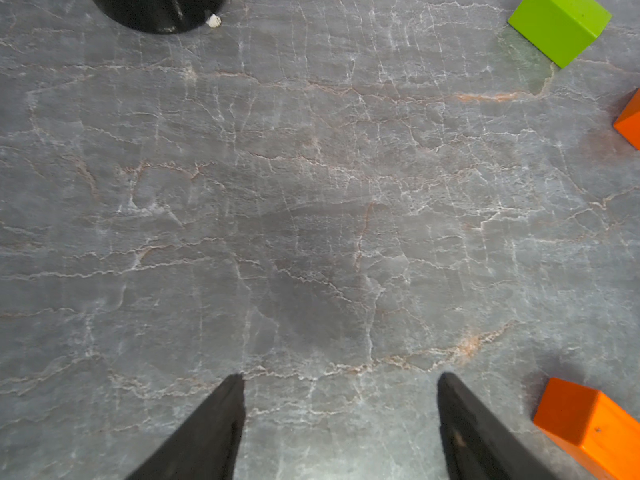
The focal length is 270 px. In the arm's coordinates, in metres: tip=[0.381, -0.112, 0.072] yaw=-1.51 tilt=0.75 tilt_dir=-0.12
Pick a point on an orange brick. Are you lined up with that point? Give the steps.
Orange brick: pixel (578, 417)
Going straight down, the gripper lands at: (317, 362)
Error right in the picture ≈ 0.133 m
Error up in the picture ≈ -0.024 m
Picture right, in the arm's axes = (cos(yaw), sin(yaw)) = (cos(-1.51), sin(-1.51)) = (0.061, -0.998)
Picture up, in the arm's axes = (-sin(yaw), cos(yaw)) = (0.998, 0.061)
Move = error right × picture right + error up × picture up = 0.133 × (0.061, -0.998) + (-0.024) × (0.998, 0.061) = (-0.016, -0.134) m
New position = tip + move = (0.381, -0.112) + (-0.016, -0.134) = (0.365, -0.246) m
Length of the move = √((-0.016)² + (-0.134)²) = 0.135 m
Lined up (within 0.02 m)? 0.135 ≥ 0.02, so no
